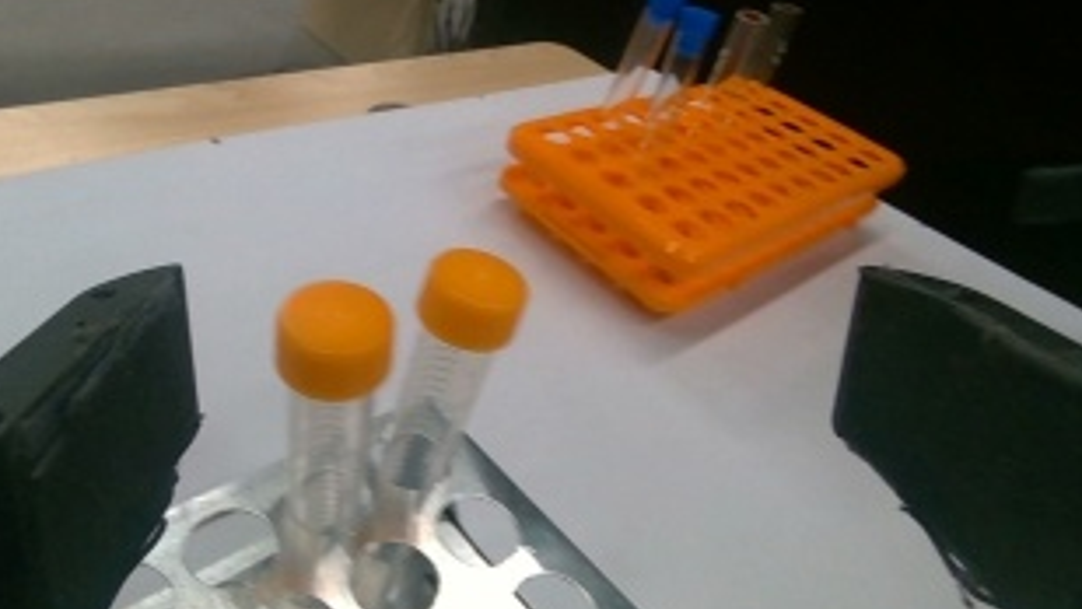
Tell me the width of the orange cap at (337, 316) in the real world.
Answer: 1.9 centimetres
which is nearer, the orange rack or the orange cap at (337, 316)
Answer: The orange cap
Judging from the image, how far is the orange rack at (681, 197) from the orange cap at (337, 316)?
Answer: 28.9 centimetres
